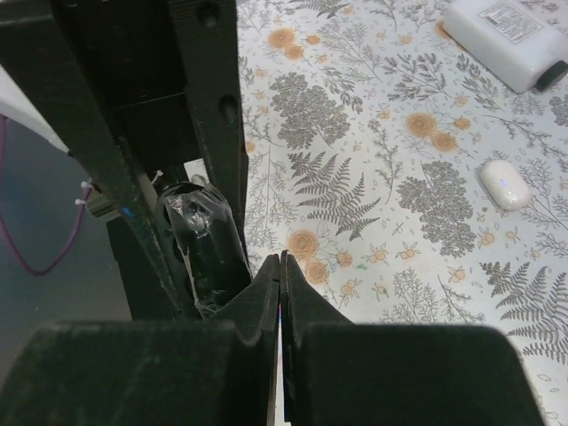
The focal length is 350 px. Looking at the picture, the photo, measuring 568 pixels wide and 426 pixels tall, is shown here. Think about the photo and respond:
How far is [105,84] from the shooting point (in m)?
0.13

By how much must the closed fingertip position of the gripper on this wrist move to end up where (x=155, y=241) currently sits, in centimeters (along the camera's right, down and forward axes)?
(-5.1, -0.9, -0.8)

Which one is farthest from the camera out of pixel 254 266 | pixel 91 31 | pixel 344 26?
pixel 344 26

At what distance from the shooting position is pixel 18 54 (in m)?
0.10

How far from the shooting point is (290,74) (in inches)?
21.87

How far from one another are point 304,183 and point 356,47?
25.0 centimetres

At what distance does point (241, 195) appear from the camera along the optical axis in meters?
0.15

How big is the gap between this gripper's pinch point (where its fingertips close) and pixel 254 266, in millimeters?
314

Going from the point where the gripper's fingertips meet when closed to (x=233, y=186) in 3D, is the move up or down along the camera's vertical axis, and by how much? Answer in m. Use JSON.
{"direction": "up", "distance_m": 0.032}

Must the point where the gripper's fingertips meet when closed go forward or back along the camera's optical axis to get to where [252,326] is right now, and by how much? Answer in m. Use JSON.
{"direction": "back", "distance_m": 0.073}

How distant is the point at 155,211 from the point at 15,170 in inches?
23.82

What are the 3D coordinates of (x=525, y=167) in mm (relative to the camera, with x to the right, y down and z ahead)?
(309, -64, 442)

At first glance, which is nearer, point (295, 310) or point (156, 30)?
point (295, 310)

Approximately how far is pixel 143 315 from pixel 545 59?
0.62 metres

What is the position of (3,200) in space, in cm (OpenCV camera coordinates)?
(-46.0, -2.8, 56.6)

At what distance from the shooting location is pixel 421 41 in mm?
537

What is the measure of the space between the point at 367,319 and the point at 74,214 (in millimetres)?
456

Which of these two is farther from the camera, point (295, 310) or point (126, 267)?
point (126, 267)

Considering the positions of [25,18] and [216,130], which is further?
[216,130]

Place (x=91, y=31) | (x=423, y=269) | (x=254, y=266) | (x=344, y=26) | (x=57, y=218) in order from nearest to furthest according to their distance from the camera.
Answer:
(x=91, y=31) < (x=423, y=269) < (x=254, y=266) < (x=57, y=218) < (x=344, y=26)

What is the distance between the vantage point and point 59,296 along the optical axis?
0.49 metres

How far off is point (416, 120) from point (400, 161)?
0.07 metres

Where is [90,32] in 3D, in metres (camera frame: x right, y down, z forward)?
(-0.065, -0.062, 0.116)

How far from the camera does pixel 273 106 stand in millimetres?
540

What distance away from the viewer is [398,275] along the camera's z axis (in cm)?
42.2

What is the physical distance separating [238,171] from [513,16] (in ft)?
1.74

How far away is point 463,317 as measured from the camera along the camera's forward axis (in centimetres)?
39.4
